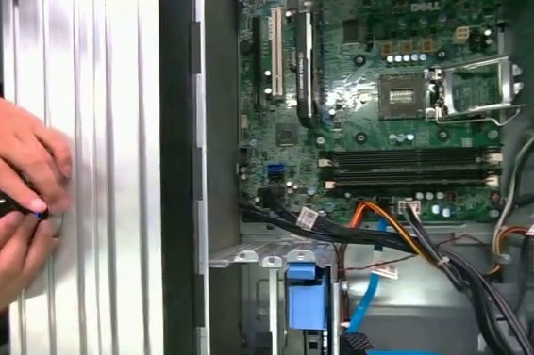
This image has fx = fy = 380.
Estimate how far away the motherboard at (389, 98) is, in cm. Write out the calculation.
Real size ≈ 24.2 cm
Edge pixels: (240, 98), (500, 98)
Apparent size = 500 − 240 = 260 px
Depth = focal length × real size / apparent size = 380 × 24.2 / 260 = 35.4 cm
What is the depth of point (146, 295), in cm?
41.6
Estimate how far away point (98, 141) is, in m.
0.426
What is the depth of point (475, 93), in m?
0.341
